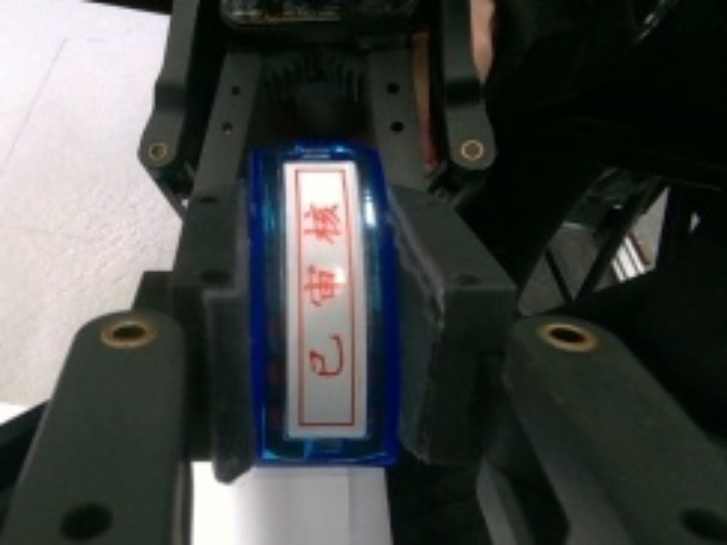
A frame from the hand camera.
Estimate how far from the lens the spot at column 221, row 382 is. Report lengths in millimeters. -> about 83 millimeters
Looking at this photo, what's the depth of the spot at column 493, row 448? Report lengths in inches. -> about 3.4 inches
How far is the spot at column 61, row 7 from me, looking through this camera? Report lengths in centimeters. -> about 44.8 centimeters
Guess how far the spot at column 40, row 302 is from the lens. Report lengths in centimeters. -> about 27.5 centimeters
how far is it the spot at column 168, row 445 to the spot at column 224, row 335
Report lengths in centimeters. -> about 2.4 centimeters
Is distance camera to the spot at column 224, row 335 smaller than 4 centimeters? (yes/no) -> no
